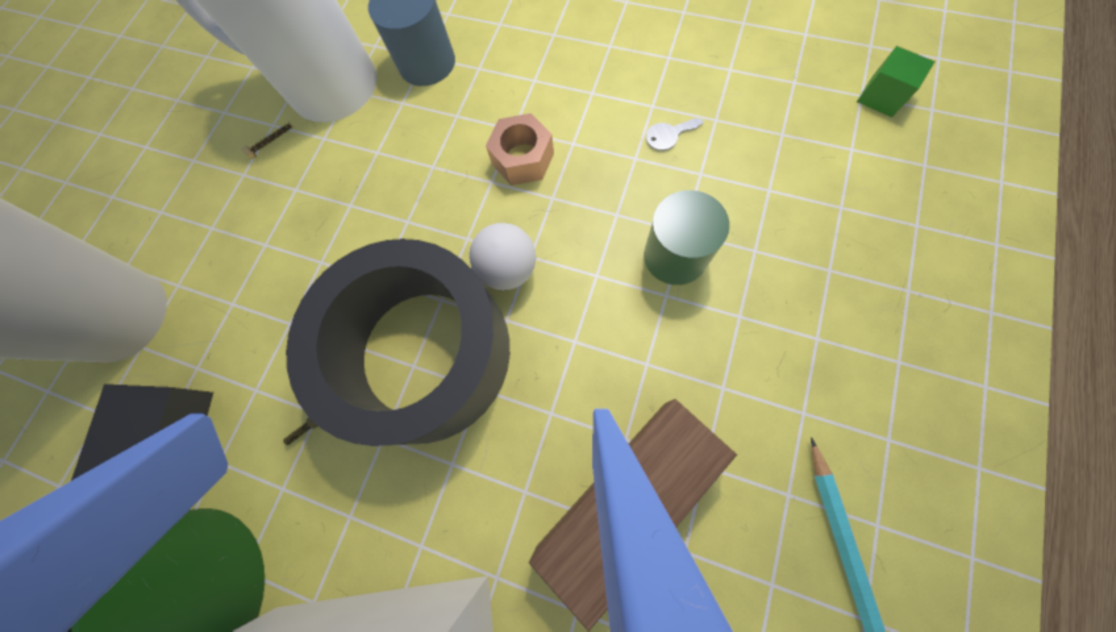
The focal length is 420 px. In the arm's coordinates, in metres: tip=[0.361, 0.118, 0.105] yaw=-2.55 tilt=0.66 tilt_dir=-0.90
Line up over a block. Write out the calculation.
Block: at (678, 483)
Going straight down, the gripper lands at: (516, 437)
Gap right in the picture ≈ 0.084 m
Gap up in the picture ≈ -0.022 m
Picture right, in the arm's axes = (cos(yaw), sin(yaw)) = (cos(-2.55), sin(-2.55)) = (-0.830, -0.558)
Picture up, in the arm's axes = (-sin(yaw), cos(yaw)) = (0.558, -0.830)
Move = gap right * picture right + gap up * picture up = 0.084 * (-0.830, -0.558) + (-0.022) * (0.558, -0.830) = (-0.082, -0.029) m
Target = tip + move = (0.361, 0.118) + (-0.082, -0.029) = (0.279, 0.089) m
Length of the move = sqrt((-0.082)^2 + (-0.029)^2) = 0.087 m
Lined up before moving (within 0.02 m)? 0.087 >= 0.02, so no
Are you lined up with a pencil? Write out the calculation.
Pencil: at (846, 544)
Going straight down, the gripper lands at: (516, 437)
Gap right in the picture ≈ 0.168 m
Gap up in the picture ≈ -0.053 m
Picture right, in the arm's axes = (cos(yaw), sin(yaw)) = (cos(-2.55), sin(-2.55)) = (-0.830, -0.558)
Picture up, in the arm's axes = (-sin(yaw), cos(yaw)) = (0.558, -0.830)
Move = gap right * picture right + gap up * picture up = 0.168 * (-0.830, -0.558) + (-0.053) * (0.558, -0.830) = (-0.169, -0.050) m
Target = tip + move = (0.361, 0.118) + (-0.169, -0.050) = (0.192, 0.068) m
Length of the move = sqrt((-0.169)^2 + (-0.050)^2) = 0.176 m
Lined up (within 0.02 m)? 0.176 >= 0.02, so no
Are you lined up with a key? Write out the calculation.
Key: at (669, 134)
Going straight down, the gripper lands at: (516, 437)
Gap right in the picture ≈ 0.102 m
Gap up in the picture ≈ 0.197 m
Picture right, in the arm's axes = (cos(yaw), sin(yaw)) = (cos(-2.55), sin(-2.55)) = (-0.830, -0.558)
Picture up, in the arm's axes = (-sin(yaw), cos(yaw)) = (0.558, -0.830)
Move = gap right * picture right + gap up * picture up = 0.102 * (-0.830, -0.558) + 0.197 * (0.558, -0.830) = (0.025, -0.220) m
Target = tip + move = (0.361, 0.118) + (0.025, -0.220) = (0.386, -0.102) m
Length of the move = sqrt(0.025^2 + (-0.220)^2) = 0.221 m
Lined up (within 0.02 m)? 0.221 >= 0.02, so no
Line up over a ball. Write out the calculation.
Ball: at (503, 256)
Going straight down, the gripper lands at: (516, 437)
Gap right in the picture ≈ -0.002 m
Gap up in the picture ≈ 0.097 m
Picture right, in the arm's axes = (cos(yaw), sin(yaw)) = (cos(-2.55), sin(-2.55)) = (-0.830, -0.558)
Picture up, in the arm's axes = (-sin(yaw), cos(yaw)) = (0.558, -0.830)
Move = gap right * picture right + gap up * picture up = -0.002 * (-0.830, -0.558) + 0.097 * (0.558, -0.830) = (0.056, -0.079) m
Target = tip + move = (0.361, 0.118) + (0.056, -0.079) = (0.417, 0.039) m
Length of the move = sqrt(0.056^2 + (-0.079)^2) = 0.097 m
Lined up before moving (within 0.02 m)? 0.097 >= 0.02, so no
